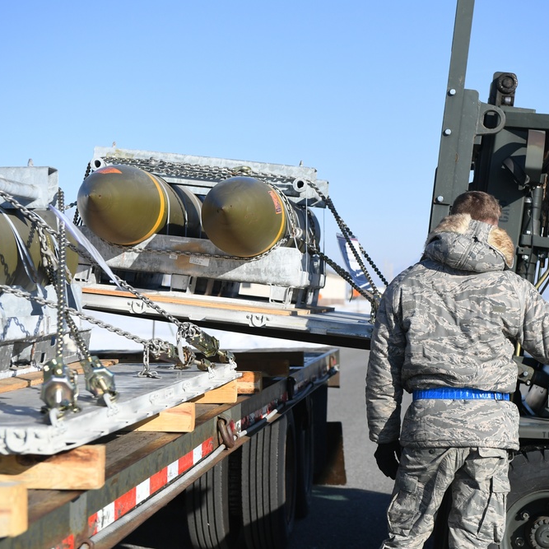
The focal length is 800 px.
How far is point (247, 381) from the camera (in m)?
4.824
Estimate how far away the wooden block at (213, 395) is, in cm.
427.7
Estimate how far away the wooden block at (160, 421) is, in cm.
343.9
